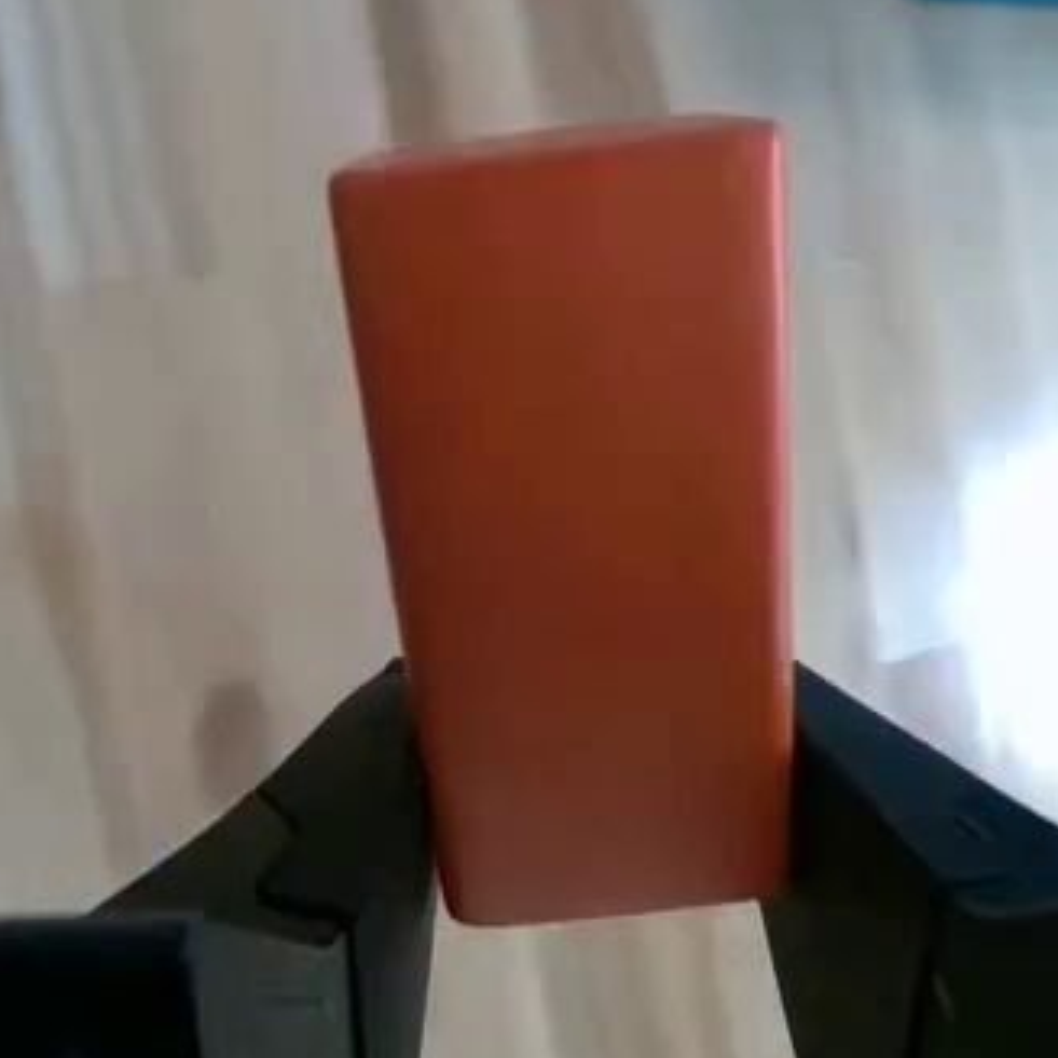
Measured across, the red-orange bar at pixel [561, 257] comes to 1 in.
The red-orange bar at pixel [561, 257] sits 3 in from the camera.
